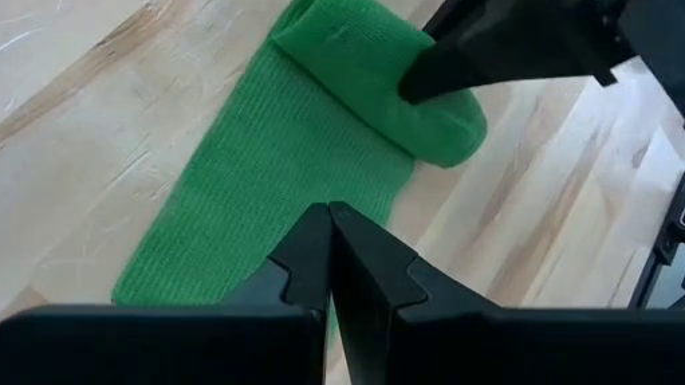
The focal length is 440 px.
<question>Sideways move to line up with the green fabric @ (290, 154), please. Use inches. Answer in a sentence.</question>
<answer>Measured left/right from the fingertips, the green fabric @ (290, 154) sits 0.4in left.</answer>
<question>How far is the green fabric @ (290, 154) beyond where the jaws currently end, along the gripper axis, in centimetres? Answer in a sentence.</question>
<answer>Only counting the approach direction, the green fabric @ (290, 154) is forward of the fingertip plane by 8.8cm.</answer>
